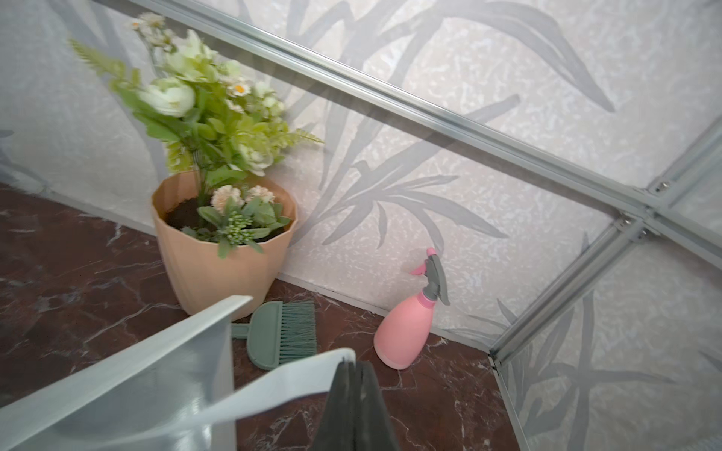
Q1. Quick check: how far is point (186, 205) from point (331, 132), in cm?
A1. 26.3

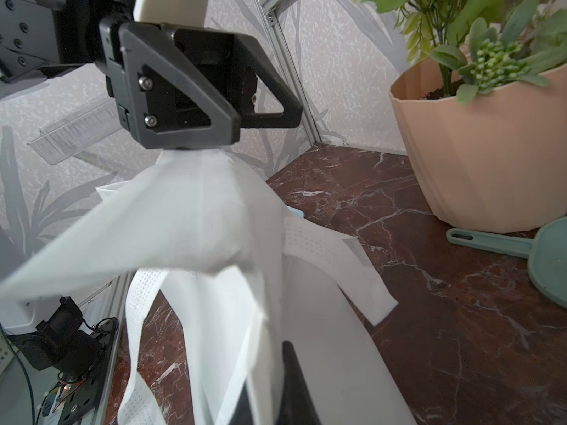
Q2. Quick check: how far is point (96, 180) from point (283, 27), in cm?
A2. 65.6

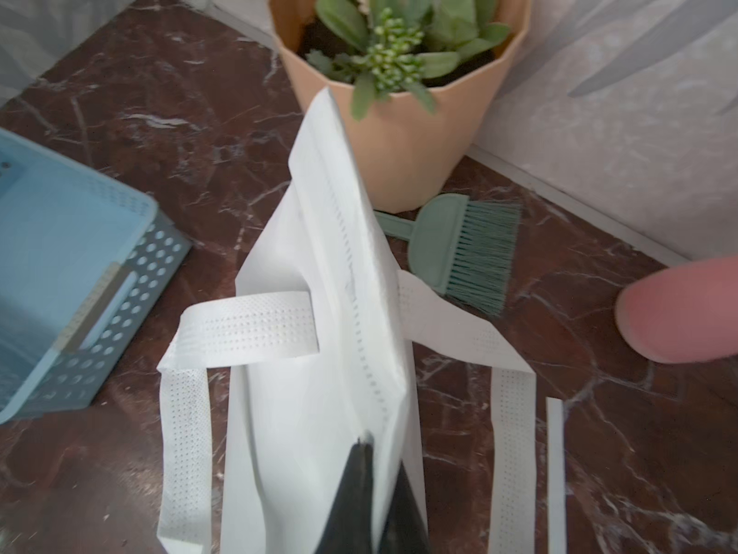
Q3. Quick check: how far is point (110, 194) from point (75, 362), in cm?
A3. 17.1

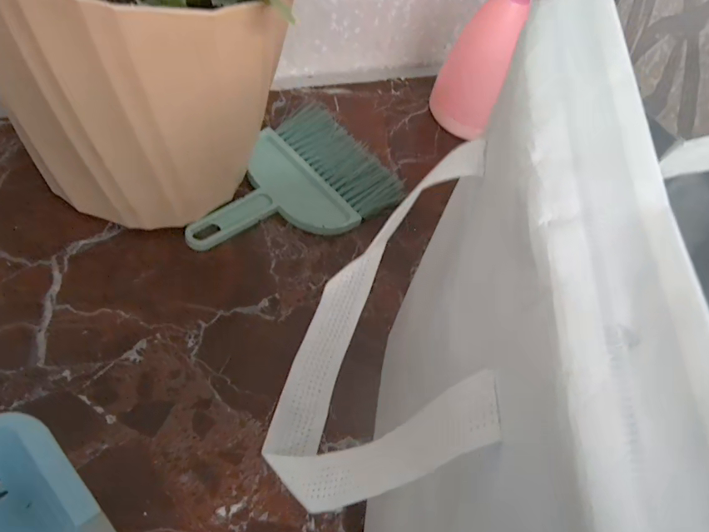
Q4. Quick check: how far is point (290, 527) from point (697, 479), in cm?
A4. 28.6

